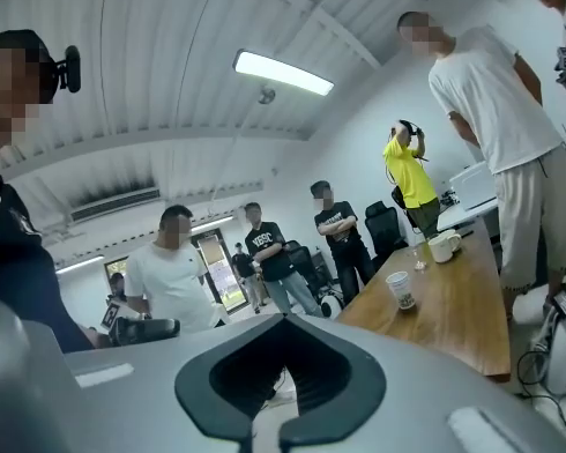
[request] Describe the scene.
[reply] Several people are standing around a room with a sloped, ribbed white ceiling and bright lights. A wooden table on the right holds cups, and dark office chairs are behind it. The gripper is in the foreground at the bottom.
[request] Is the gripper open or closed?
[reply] Not clear from this view
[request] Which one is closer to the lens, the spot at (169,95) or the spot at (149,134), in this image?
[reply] Going with the spot at (169,95).
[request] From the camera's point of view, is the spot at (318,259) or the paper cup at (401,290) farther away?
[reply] I think the spot at (318,259).
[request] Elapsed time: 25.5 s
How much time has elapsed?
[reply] The elapsed time is 25.5 s.
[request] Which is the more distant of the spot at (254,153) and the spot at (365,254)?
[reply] The farther one is the spot at (254,153).
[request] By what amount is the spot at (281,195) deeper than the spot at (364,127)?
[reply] About 1.71 m further away.
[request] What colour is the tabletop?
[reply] The tabletop is brown.
